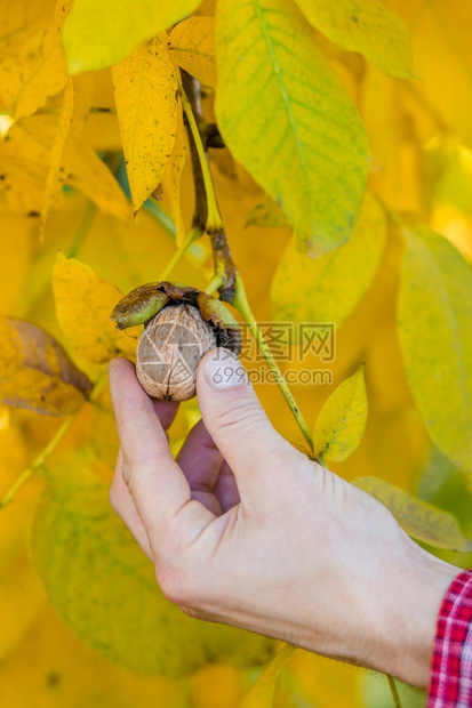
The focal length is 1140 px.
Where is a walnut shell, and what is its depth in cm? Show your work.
Position in the image: (173, 352)
Opposite edges: (158, 397), (189, 305)
Size in the image = √((189 − 158)² + (397 − 305)²) = 97 px
True size ≈ 3.9 cm
Distance from the camera = focal length × true size / size in the image = 1140 × 3.9 / 97 = 45.8 cm
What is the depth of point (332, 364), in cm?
56.6
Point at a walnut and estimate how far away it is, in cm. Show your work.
Position in the image: (175, 335)
Opposite edges: (172, 283), (180, 400)
Size in the image = √((180 − 172)² + (400 − 283)²) = 117 px
True size ≈ 4.6 cm
Distance from the camera = focal length × true size / size in the image = 1140 × 4.6 / 117 = 44.8 cm
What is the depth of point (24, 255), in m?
0.535
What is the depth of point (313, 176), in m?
0.377
